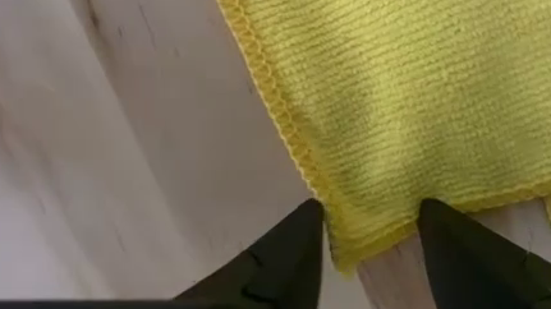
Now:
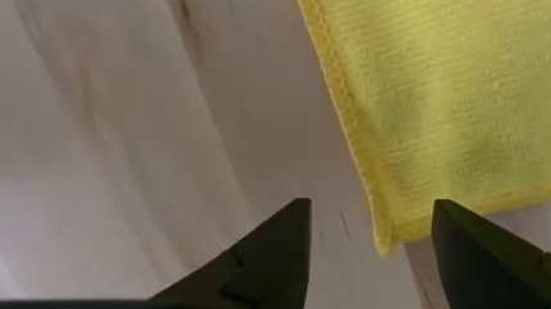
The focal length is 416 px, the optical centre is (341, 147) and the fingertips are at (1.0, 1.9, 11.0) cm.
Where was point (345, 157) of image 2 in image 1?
[286, 169]
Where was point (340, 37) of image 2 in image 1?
[266, 31]
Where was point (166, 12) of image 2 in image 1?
[73, 18]
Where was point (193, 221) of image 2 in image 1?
[127, 254]
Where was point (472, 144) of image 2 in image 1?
[427, 143]
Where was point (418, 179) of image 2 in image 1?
[372, 186]
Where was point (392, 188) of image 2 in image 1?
[345, 198]
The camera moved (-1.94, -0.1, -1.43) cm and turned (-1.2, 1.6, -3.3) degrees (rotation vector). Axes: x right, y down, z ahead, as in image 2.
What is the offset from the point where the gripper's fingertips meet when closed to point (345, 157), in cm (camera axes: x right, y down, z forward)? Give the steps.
In image 1: (286, 169)
Lens distortion: small
Without the rotation = (286, 169) rotated by (1.2, -1.6, 3.3) degrees = (273, 157)
Parallax in x = 273 - 345 = -72 px
Pixels from centre = 273 - 341 = -68 px
Depth = (focal length * move right - pixels from centre * move ahead) / parallax = (416 * (-1.94) - (-68) * (-1.43)) / (-72) = (-807.04 - 97.24) / (-72) = -904.28 / (-72) = 12.6 cm
Right of the camera = (x - centre x) * depth / focal length = (345 - 341) * 12.6 / 416 = 0.1 cm
Down from the camera = (y - centre y) * depth / focal length = (157 - 147) * 12.6 / 416 = 0.3 cm
Offset = (right, down, depth) - fingertips = (0.1, 0.3, 12.6) - (1.0, 1.9, 11.0) = (-0.9, -1.6, 1.6) cm
Between the fingers? no
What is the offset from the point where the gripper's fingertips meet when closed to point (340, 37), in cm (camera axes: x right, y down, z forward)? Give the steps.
In image 1: (266, 31)
Lens distortion: small
Without the rotation = (266, 31) rotated by (1.2, -1.6, 3.3) degrees = (261, 16)
Parallax in x = 261 - 340 = -79 px
Pixels from centre = 261 - 341 = -80 px
Depth = (focal length * move right - pixels from centre * move ahead) / parallax = (416 * (-1.94) - (-80) * (-1.43)) / (-79) = (-807.04 - 114.4) / (-79) = -921.44 / (-79) = 11.7 cm
Right of the camera = (x - centre x) * depth / focal length = (340 - 341) * 11.7 / 416 = 0.0 cm
Down from the camera = (y - centre y) * depth / focal length = (37 - 147) * 11.7 / 416 = -3.1 cm
Offset = (right, down, depth) - fingertips = (0.0, -3.1, 11.7) - (1.0, 1.9, 11.0) = (-1.0, -5.0, 0.7) cm
Between the fingers? no
